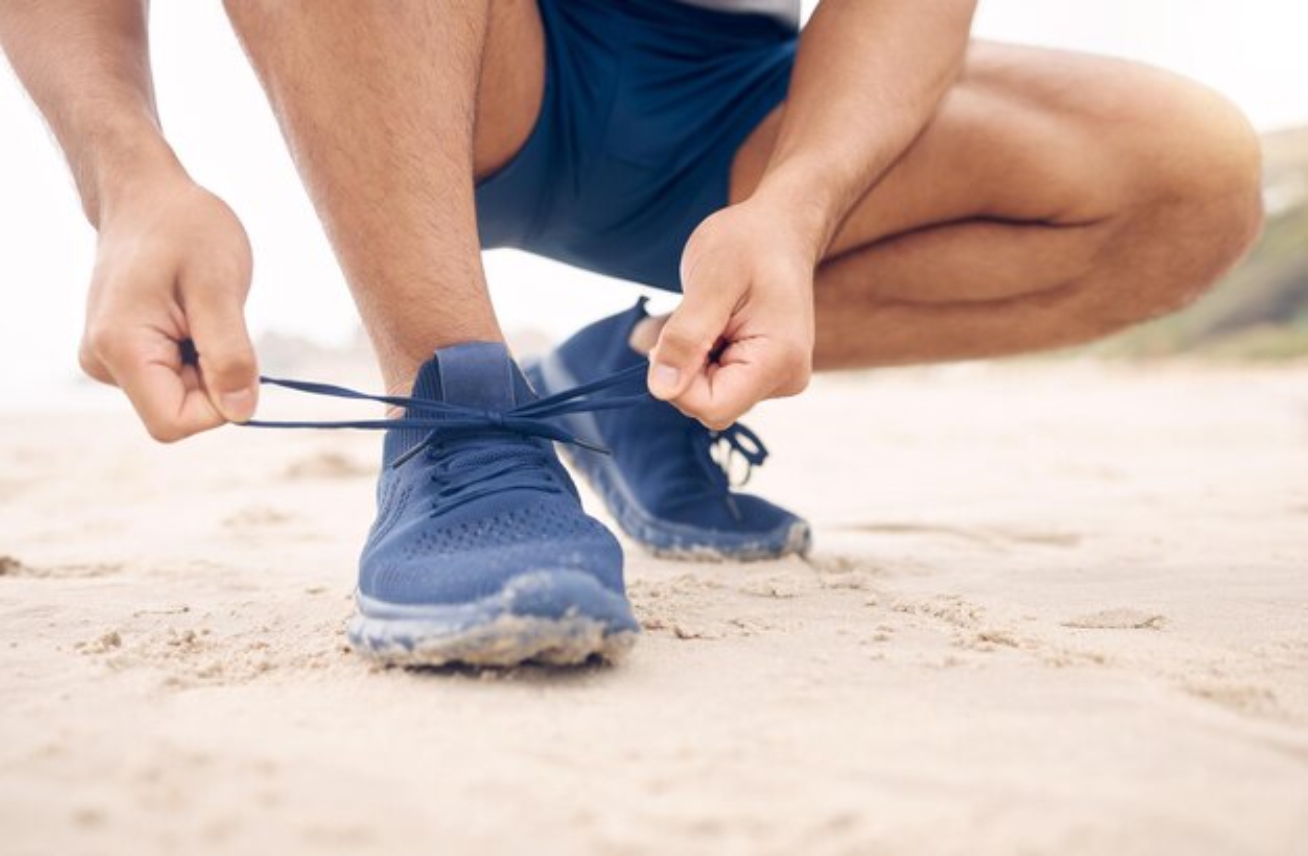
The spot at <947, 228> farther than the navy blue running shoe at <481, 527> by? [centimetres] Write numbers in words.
Thirty centimetres

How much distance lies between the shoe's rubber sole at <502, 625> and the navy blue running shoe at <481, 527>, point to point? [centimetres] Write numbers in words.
Six centimetres

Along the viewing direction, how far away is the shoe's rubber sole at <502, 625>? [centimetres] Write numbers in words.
Sixty-two centimetres

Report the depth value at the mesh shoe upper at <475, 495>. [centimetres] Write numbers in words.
Sixty-nine centimetres

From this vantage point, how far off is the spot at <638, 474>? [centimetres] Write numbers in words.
Ninety-six centimetres

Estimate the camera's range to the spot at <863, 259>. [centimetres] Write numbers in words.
Ninety-eight centimetres

